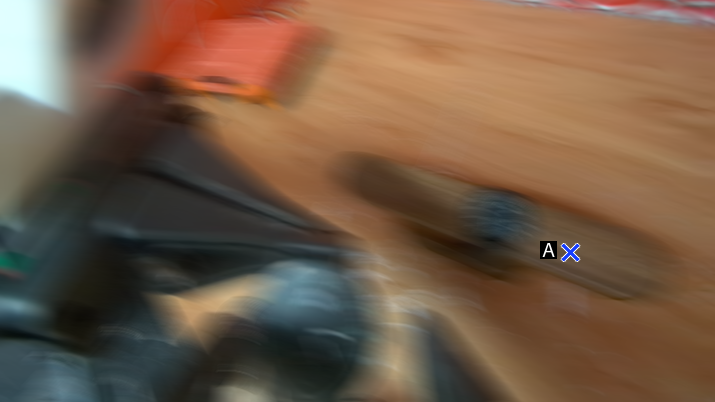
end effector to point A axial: 10.9 cm.
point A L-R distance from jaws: Right 18.6 cm.
